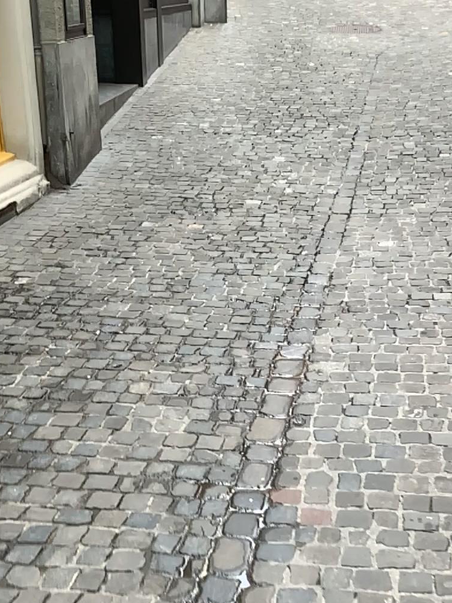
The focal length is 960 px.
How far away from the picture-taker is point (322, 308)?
4.50m

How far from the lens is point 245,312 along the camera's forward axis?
4.47 metres

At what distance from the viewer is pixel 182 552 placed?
8.78ft

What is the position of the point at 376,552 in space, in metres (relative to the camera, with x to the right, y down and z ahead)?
(0.42, 0.70, 2.64)

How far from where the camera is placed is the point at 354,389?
3.67m

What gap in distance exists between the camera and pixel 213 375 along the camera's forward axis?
3.83m

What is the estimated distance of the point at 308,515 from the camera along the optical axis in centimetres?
284

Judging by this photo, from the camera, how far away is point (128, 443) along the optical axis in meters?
3.29

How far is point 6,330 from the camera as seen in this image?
4256 millimetres

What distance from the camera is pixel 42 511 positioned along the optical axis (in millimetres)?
2886
